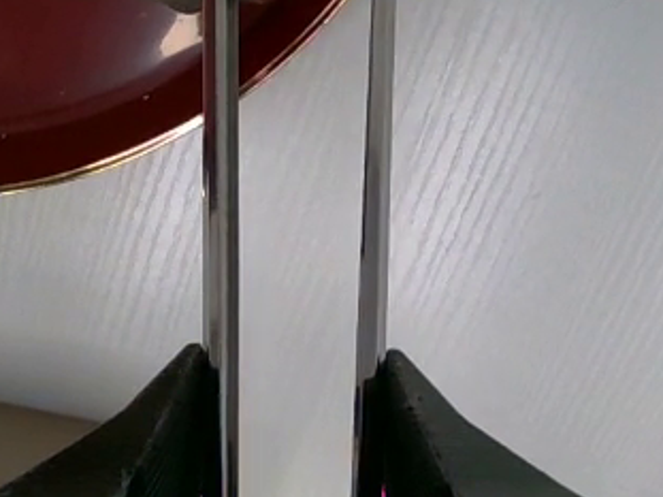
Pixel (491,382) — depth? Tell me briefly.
From the viewpoint of this photo, pixel (491,382) is 29.8 cm away.
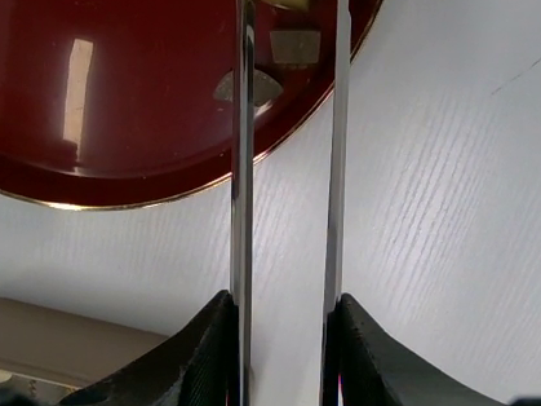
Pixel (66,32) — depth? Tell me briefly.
From the viewpoint of this photo, pixel (66,32) is 26.1 cm away.
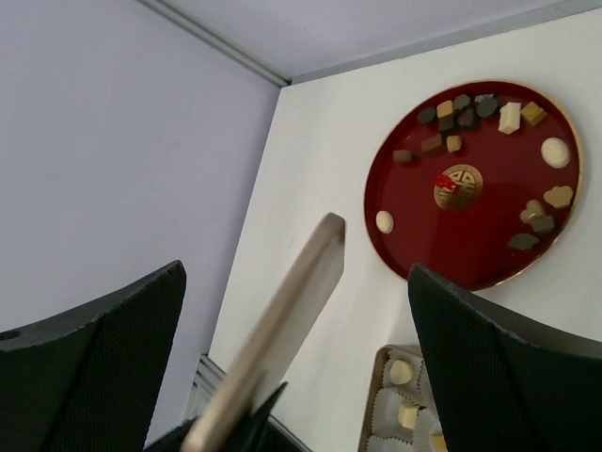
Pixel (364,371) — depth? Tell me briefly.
From the viewpoint of this photo, pixel (364,371) is 56.7 cm away.
